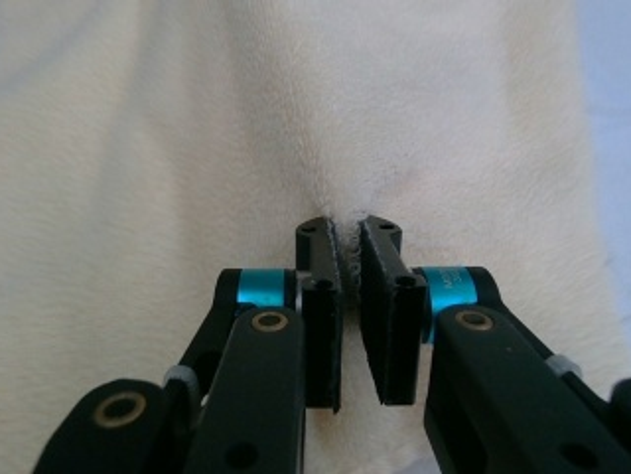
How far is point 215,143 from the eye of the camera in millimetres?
169

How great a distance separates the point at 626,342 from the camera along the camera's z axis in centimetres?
14.7

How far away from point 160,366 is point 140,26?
0.540ft

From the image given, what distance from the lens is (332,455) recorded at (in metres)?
0.11

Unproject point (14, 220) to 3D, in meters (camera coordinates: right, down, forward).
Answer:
(-0.112, -0.006, 0.154)

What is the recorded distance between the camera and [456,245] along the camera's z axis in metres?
0.16

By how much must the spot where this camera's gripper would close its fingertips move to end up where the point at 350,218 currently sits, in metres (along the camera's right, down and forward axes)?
(0.006, -0.012, 0.023)

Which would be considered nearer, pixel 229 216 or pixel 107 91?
pixel 229 216

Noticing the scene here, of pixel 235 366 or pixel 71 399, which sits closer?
pixel 235 366

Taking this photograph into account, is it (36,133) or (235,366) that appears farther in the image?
(36,133)

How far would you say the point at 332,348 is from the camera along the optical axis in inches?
3.18

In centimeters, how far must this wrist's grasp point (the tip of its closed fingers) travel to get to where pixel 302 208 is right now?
3.5

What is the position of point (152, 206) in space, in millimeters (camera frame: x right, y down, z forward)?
(-61, -12, 159)

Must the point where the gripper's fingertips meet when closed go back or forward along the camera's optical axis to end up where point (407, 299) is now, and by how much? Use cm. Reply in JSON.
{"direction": "back", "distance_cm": 3.4}

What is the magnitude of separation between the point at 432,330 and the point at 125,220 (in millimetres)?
122

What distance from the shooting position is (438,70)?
0.19 m

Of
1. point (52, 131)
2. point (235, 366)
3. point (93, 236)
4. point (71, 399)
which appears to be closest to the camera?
point (235, 366)

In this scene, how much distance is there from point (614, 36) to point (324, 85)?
0.16m

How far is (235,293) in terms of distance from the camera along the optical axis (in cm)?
8.6

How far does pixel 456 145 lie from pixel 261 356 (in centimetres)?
14.4

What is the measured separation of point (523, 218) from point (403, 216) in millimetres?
48

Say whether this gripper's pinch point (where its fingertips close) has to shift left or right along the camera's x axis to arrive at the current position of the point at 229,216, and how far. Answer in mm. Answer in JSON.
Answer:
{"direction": "left", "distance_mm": 35}

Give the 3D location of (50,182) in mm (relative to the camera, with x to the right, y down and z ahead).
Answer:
(-103, -21, 162)

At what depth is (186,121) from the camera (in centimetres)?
17.8

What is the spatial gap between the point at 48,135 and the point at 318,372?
0.521 feet

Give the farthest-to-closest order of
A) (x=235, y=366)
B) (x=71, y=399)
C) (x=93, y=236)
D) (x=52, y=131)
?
(x=52, y=131), (x=93, y=236), (x=71, y=399), (x=235, y=366)

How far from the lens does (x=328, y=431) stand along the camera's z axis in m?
0.10
